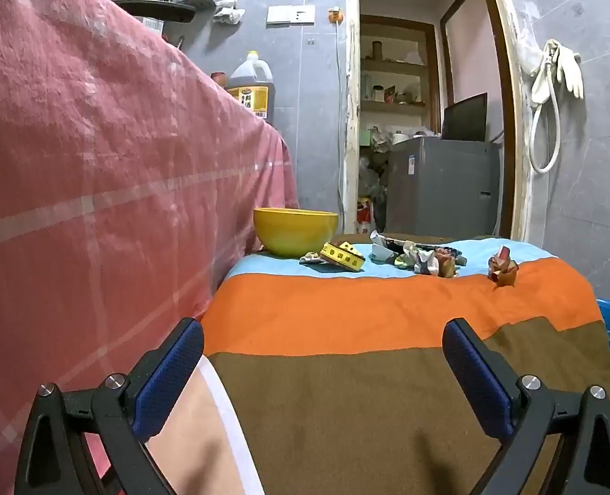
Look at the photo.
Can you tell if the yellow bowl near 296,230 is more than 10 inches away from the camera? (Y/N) Y
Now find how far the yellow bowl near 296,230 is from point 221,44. 34.4 inches
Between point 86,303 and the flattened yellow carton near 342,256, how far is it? 11.7 inches
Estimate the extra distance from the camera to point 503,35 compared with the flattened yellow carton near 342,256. 15.3 inches
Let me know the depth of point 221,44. 32.1 inches
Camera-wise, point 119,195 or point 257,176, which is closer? Point 119,195
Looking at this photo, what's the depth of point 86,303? 5.1 inches
